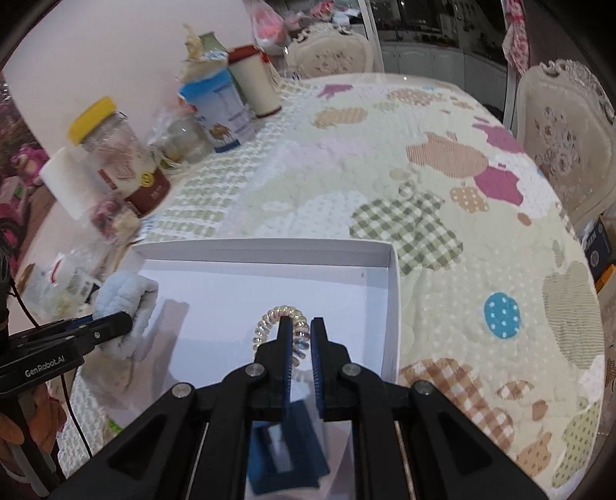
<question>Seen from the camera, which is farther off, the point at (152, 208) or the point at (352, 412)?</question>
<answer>the point at (152, 208)</answer>
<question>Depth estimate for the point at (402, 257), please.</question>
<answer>0.195m</answer>
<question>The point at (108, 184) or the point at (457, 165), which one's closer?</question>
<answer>the point at (457, 165)</answer>
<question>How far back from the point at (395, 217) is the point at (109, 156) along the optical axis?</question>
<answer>0.068m</answer>
